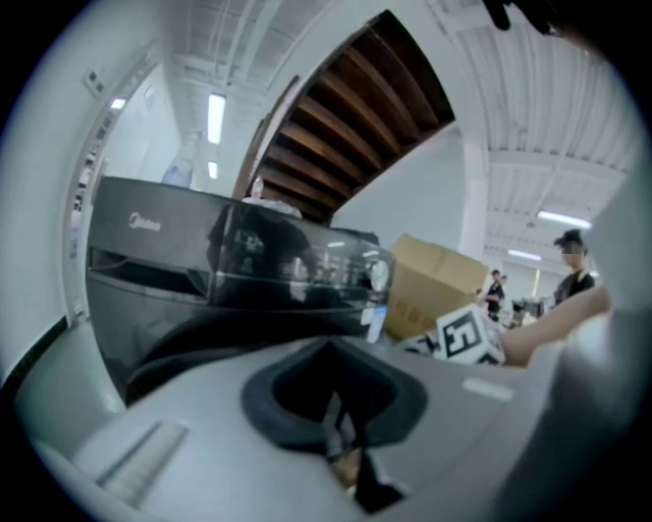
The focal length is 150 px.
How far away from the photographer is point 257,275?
184 mm

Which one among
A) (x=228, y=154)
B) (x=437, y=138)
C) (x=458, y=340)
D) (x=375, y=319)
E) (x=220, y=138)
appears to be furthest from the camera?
(x=228, y=154)

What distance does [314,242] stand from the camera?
223 mm

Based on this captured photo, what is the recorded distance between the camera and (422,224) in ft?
4.498

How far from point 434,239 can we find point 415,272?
821 millimetres

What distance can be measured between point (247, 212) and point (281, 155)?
1564 millimetres

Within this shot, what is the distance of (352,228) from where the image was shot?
2050mm

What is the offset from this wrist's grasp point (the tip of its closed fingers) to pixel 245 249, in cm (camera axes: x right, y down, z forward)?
(-10.8, -6.8, 6.3)

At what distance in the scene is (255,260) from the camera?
0.593 feet

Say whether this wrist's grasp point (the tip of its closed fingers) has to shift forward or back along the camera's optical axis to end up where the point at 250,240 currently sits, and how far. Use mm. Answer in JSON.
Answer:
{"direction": "forward", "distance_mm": 65}

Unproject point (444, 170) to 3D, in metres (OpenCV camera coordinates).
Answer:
(1.175, -0.908, 1.181)

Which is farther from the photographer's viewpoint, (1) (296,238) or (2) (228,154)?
(2) (228,154)

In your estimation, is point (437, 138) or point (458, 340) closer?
point (458, 340)

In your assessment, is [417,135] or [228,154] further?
[228,154]

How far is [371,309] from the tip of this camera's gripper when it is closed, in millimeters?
247

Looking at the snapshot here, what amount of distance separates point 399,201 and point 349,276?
1644 mm

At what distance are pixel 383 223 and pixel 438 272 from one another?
1.146 meters

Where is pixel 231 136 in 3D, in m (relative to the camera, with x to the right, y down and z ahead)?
(-1.583, -2.073, 1.867)

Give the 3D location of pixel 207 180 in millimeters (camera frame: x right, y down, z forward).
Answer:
(-3011, -2015, 3001)

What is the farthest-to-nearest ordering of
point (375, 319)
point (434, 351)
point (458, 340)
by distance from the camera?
point (375, 319) → point (434, 351) → point (458, 340)

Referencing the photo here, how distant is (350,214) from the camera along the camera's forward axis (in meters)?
2.090

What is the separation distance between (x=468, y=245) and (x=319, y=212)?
194.2 centimetres

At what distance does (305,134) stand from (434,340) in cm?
167.6

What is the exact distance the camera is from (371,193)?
183.6cm

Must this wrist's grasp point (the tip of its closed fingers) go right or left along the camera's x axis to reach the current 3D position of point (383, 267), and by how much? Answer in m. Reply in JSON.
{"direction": "right", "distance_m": 0.111}

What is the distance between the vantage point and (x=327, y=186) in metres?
1.764

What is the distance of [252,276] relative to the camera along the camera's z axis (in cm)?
18.1
